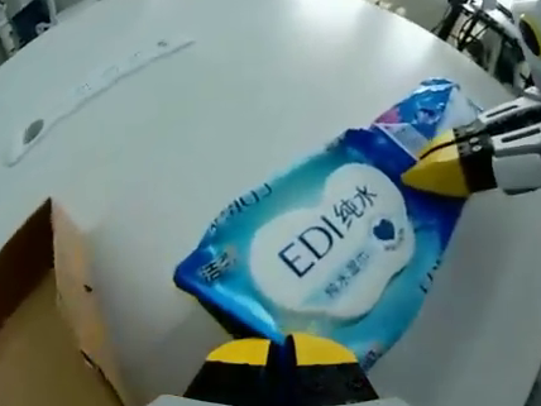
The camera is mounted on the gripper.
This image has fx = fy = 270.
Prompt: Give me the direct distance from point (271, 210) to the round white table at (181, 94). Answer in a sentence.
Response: Taking depth into account, point (271, 210) and the round white table at (181, 94) are 184 mm apart.

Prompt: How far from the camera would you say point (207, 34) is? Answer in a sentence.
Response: Measured from the camera, point (207, 34) is 322 mm away.

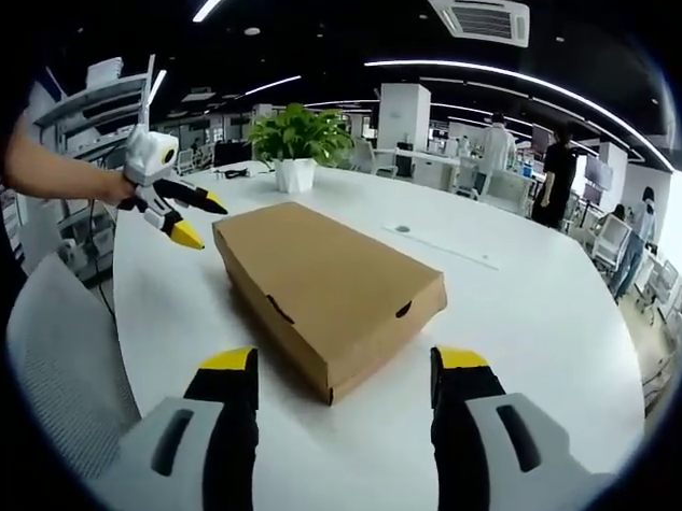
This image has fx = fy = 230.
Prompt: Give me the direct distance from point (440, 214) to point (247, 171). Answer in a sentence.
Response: Taking depth into account, point (440, 214) and point (247, 171) are 969 mm apart.

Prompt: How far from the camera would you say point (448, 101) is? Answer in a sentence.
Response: Measured from the camera, point (448, 101) is 4833 mm away.

